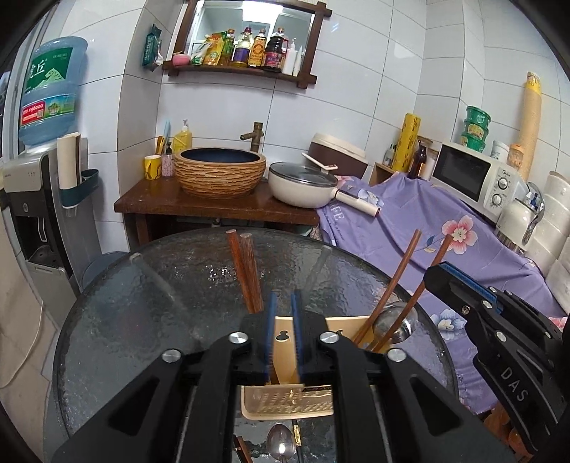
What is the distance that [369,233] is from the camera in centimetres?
78.8

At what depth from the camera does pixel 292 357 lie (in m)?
0.218

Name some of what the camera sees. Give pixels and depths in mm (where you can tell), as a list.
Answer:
- cream lidded pan [302, 185]: 752 mm
- floral purple cloth [409, 221]: 823 mm
- beige plastic utensil holder [342, 326]: 209 mm
- round glass desk [142, 303]
- metal spoon [281, 445]
- woven-pattern basin [220, 171]: 686 mm

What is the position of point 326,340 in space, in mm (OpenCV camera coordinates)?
(15, 38, 74)

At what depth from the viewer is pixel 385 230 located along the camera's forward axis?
772mm

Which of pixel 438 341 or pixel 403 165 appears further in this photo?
pixel 403 165

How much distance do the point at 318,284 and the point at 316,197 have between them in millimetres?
394

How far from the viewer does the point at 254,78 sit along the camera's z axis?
2.831 feet

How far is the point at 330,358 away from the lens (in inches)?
2.72

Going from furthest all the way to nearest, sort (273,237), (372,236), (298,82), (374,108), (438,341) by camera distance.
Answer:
(374,108) > (298,82) > (372,236) > (273,237) > (438,341)

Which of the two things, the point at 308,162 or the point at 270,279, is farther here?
the point at 308,162

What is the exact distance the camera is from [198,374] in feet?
0.199

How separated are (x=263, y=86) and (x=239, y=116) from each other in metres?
0.202

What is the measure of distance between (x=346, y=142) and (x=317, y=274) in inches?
28.70

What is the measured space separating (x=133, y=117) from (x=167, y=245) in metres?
0.610

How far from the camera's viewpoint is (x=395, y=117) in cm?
107.0

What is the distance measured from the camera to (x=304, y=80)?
857 millimetres

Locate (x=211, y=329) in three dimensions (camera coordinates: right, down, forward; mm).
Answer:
(-121, 150, 328)
